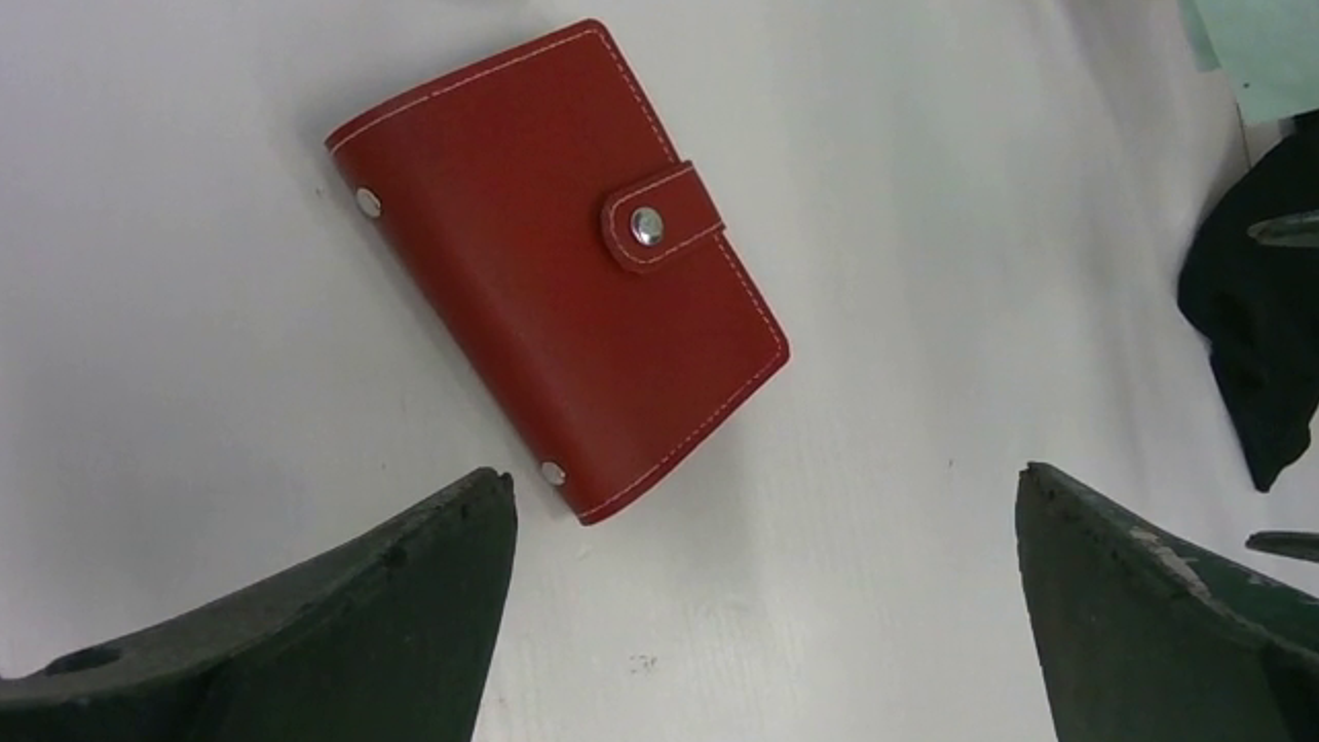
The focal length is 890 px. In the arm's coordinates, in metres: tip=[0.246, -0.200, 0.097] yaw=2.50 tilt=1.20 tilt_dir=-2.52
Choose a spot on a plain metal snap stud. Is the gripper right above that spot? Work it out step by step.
Plain metal snap stud: pixel (648, 220)
Spot straight below the gripper: (564, 510)
Gap right in the picture ≈ 0.013 m
Gap up in the picture ≈ 0.071 m
Picture right, in the arm's axes = (cos(yaw), sin(yaw)) = (cos(2.50), sin(2.50)) = (-0.801, 0.598)
Picture up, in the arm's axes = (-sin(yaw), cos(yaw)) = (-0.598, -0.801)
Move = gap right × picture right + gap up × picture up = 0.013 × (-0.801, 0.598) + 0.071 × (-0.598, -0.801) = (-0.053, -0.049) m
Goal = tip + move = (0.246, -0.200) + (-0.053, -0.049) = (0.193, -0.249) m
Distance to move = √((-0.053)² + (-0.049)²) = 0.072 m
Lined up (within 0.02 m)? 0.072 ≥ 0.02, so no
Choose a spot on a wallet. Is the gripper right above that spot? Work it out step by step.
Wallet: pixel (533, 198)
Spot straight below the gripper: (564, 510)
Gap right in the picture ≈ -0.016 m
Gap up in the picture ≈ 0.070 m
Picture right, in the arm's axes = (cos(yaw), sin(yaw)) = (cos(2.50), sin(2.50)) = (-0.801, 0.598)
Picture up, in the arm's axes = (-sin(yaw), cos(yaw)) = (-0.598, -0.801)
Move = gap right × picture right + gap up × picture up = -0.016 × (-0.801, 0.598) + 0.070 × (-0.598, -0.801) = (-0.029, -0.066) m
Goal = tip + move = (0.246, -0.200) + (-0.029, -0.066) = (0.217, -0.266) m
Distance to move = √((-0.029)² + (-0.066)²) = 0.072 m
Lined up (within 0.02 m)? 0.072 ≥ 0.02, so no
